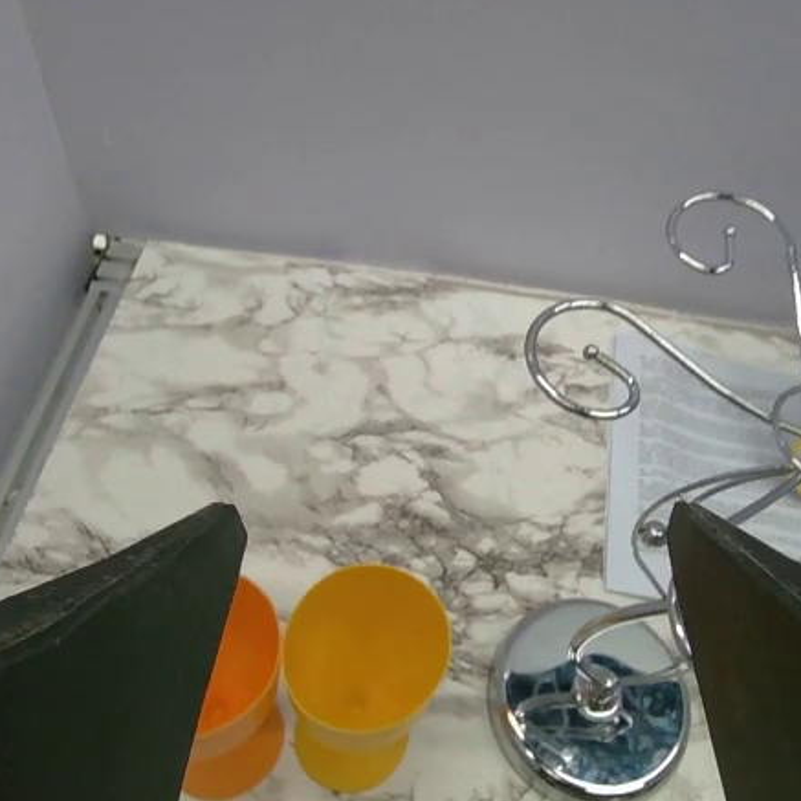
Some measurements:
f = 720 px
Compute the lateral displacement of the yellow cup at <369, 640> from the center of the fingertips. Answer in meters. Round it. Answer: 0.06 m to the left
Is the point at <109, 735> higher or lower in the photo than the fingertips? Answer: lower
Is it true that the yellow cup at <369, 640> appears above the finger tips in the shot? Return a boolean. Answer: false
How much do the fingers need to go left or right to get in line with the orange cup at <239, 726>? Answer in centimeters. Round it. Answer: 11 cm to the left
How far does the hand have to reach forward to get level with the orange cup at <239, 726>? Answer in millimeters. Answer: about 29 mm
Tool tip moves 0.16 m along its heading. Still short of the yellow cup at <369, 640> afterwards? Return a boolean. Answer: false
